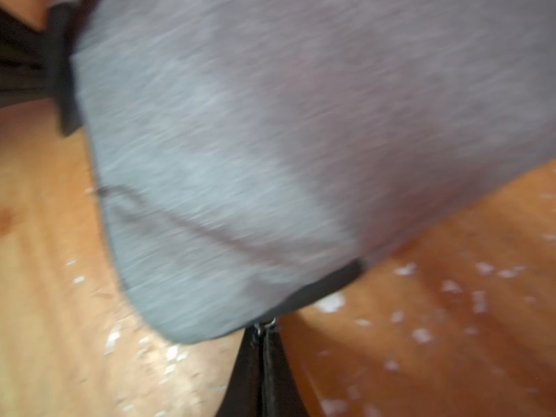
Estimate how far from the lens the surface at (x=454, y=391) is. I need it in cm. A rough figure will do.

9 centimeters

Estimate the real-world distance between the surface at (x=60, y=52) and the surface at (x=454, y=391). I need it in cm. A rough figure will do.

23 centimeters

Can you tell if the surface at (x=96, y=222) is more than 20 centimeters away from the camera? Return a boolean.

false

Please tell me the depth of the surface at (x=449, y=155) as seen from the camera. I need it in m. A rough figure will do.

0.11 meters

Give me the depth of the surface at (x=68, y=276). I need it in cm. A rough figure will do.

11 centimeters

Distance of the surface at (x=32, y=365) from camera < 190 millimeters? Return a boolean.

true

